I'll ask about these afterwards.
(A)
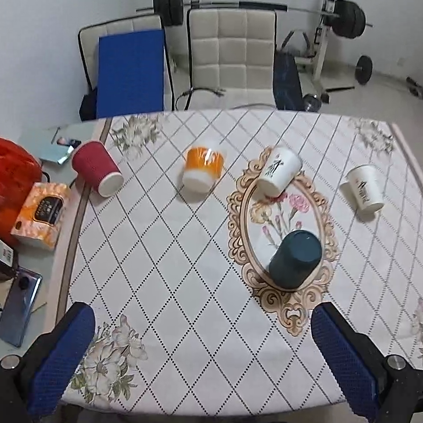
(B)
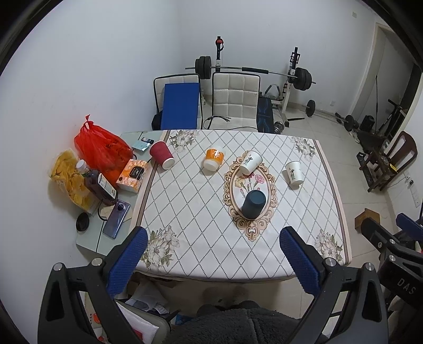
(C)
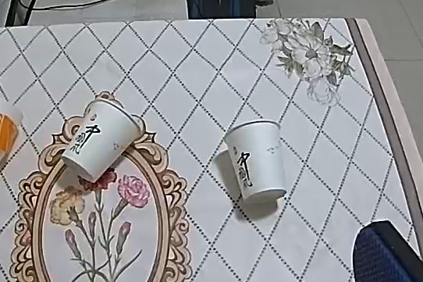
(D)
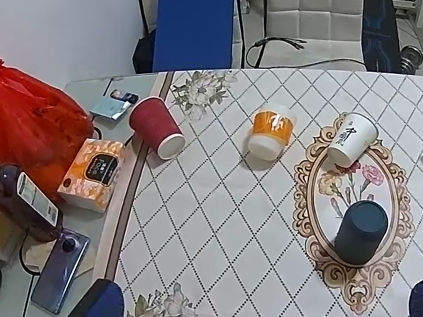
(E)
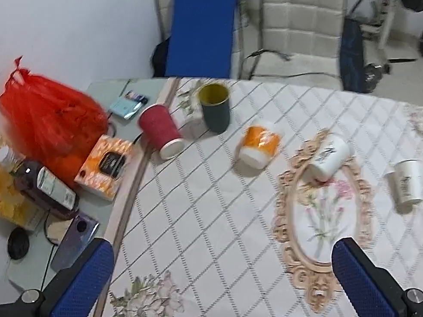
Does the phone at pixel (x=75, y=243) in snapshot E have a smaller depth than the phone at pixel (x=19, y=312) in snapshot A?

no

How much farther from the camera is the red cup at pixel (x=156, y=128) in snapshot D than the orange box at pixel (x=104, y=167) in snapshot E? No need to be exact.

9 cm

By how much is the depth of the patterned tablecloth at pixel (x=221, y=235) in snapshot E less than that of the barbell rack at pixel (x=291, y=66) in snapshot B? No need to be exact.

100 cm

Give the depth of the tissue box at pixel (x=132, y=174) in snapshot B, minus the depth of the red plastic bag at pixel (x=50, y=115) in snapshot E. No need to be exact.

11 cm

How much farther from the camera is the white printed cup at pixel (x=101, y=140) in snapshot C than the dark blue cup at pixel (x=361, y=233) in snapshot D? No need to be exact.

10 cm

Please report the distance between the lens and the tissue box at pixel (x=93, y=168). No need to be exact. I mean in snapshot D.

60 cm

